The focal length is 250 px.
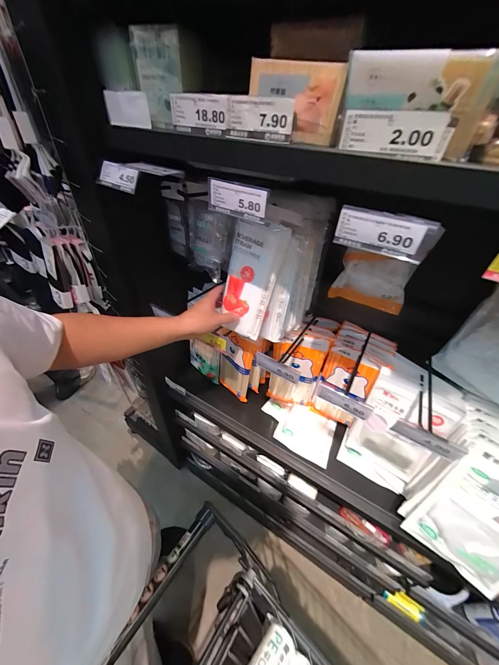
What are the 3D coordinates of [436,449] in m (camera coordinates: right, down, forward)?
(0.309, 0.193, 0.409)

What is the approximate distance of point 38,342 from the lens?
1.074 ft

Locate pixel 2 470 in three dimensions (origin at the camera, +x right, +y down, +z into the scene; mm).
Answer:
(-196, 109, 197)

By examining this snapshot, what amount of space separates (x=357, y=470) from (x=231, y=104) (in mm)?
819

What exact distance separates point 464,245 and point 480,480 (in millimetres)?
443

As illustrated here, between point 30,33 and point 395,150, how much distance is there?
49.9 cm

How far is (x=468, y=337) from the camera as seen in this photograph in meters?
0.522

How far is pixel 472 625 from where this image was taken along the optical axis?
2.206 feet

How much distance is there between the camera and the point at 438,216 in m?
0.465

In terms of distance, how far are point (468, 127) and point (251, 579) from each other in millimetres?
644

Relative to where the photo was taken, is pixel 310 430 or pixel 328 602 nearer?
pixel 310 430

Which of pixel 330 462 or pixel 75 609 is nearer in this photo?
pixel 75 609

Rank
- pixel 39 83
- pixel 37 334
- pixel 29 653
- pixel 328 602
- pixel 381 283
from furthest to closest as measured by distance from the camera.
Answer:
pixel 328 602, pixel 381 283, pixel 39 83, pixel 37 334, pixel 29 653

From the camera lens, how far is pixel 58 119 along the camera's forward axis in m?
0.408

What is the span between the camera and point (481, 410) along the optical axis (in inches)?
20.10

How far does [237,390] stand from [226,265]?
0.386m

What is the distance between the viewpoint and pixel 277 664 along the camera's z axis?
41.1 centimetres

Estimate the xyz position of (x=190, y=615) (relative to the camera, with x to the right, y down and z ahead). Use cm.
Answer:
(-21.9, 104.8, 91.8)

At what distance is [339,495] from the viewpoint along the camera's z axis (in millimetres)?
654

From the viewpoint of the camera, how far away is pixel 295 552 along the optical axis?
109.7 cm

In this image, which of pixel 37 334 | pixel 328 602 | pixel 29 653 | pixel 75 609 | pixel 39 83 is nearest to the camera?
pixel 29 653

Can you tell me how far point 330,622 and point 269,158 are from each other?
151.5cm

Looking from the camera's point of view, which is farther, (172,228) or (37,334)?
(172,228)
